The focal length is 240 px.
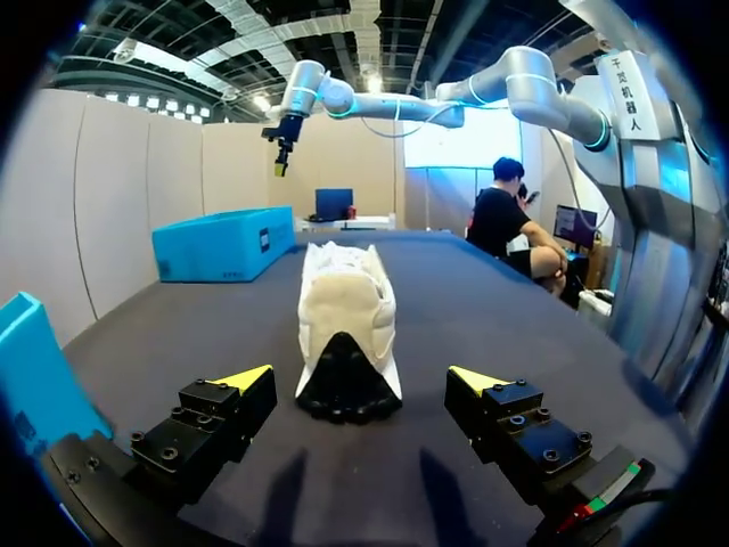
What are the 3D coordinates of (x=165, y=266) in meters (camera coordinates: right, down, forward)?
(-0.498, -0.033, 0.459)

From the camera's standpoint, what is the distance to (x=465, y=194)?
2.025m

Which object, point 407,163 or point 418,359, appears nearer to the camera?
point 418,359

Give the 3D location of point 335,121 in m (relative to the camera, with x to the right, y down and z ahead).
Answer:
(-0.288, -1.672, 2.152)

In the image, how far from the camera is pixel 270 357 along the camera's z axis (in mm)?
253

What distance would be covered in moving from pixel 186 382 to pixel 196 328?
0.125 meters

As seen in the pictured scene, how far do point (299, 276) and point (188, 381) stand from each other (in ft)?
1.122

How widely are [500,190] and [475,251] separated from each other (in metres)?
0.731

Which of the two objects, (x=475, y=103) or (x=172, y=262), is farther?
(x=475, y=103)

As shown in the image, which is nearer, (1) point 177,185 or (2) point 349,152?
(1) point 177,185

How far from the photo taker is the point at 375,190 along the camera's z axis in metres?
2.335

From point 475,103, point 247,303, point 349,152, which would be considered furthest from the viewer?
point 349,152

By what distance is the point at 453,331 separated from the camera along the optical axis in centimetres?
30.4

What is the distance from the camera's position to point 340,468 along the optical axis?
5.16 inches

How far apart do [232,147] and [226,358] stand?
2754 millimetres

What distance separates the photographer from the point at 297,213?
8.634 feet

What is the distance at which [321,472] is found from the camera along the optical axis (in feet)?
0.418

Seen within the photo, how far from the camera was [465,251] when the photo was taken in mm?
743

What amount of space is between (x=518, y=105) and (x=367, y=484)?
0.618 metres

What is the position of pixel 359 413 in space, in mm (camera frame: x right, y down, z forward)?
(-3, 104, 167)

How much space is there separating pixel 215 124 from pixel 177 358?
278.0 cm

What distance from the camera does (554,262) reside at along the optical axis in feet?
3.064

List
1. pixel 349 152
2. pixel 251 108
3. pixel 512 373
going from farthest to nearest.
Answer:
pixel 251 108
pixel 349 152
pixel 512 373
